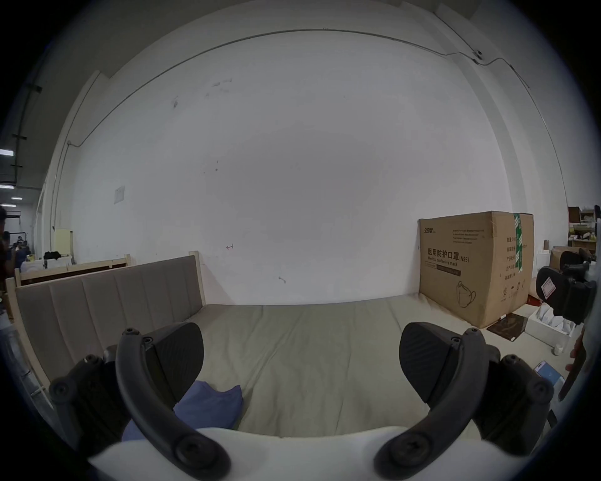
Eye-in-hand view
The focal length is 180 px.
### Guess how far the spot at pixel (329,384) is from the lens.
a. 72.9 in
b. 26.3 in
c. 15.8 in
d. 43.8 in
c

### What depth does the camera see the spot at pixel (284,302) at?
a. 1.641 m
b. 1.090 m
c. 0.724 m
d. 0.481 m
b

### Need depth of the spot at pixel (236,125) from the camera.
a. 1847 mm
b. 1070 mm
b

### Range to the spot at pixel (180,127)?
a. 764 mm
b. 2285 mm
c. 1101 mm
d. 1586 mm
c

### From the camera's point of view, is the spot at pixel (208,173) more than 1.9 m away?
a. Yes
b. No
b

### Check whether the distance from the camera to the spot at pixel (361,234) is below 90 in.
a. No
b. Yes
b

